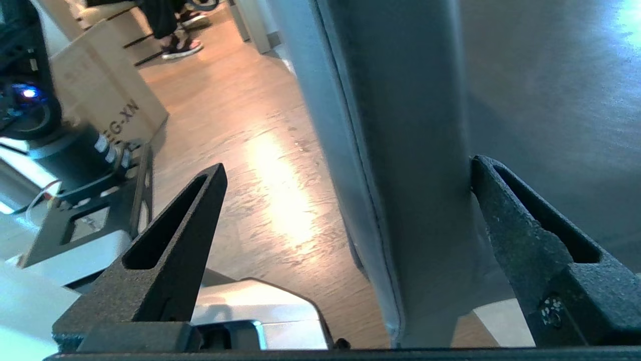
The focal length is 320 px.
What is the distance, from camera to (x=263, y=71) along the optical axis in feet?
5.435

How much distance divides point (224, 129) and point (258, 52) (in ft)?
2.248

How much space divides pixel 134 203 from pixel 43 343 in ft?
0.750

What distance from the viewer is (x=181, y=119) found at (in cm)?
154.1

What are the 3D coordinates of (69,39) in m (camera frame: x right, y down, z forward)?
(-1.162, -0.655, 1.441)

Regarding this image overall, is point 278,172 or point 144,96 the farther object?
point 144,96

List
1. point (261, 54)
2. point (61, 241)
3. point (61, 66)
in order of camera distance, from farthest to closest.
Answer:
1. point (261, 54)
2. point (61, 66)
3. point (61, 241)

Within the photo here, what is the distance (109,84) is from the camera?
125.6cm

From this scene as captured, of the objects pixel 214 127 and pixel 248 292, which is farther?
pixel 214 127

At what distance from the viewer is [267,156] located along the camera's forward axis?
1.177m

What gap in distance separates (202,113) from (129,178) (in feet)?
3.728

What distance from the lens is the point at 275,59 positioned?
1712 millimetres

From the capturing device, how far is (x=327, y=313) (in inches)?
28.19

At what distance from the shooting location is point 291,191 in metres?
1.026

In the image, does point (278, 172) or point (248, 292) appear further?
point (278, 172)

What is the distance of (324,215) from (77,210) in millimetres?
582

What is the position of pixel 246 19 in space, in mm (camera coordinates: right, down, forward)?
(-411, -879, 1710)

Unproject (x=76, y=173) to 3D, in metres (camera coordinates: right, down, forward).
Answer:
(-0.338, -0.012, 0.434)

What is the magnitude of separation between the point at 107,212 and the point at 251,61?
60.34 inches

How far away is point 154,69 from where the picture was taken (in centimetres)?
210.6

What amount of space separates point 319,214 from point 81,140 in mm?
610

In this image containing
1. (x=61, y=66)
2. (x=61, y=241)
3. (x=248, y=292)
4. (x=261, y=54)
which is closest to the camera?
(x=61, y=241)

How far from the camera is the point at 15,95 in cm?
36.2
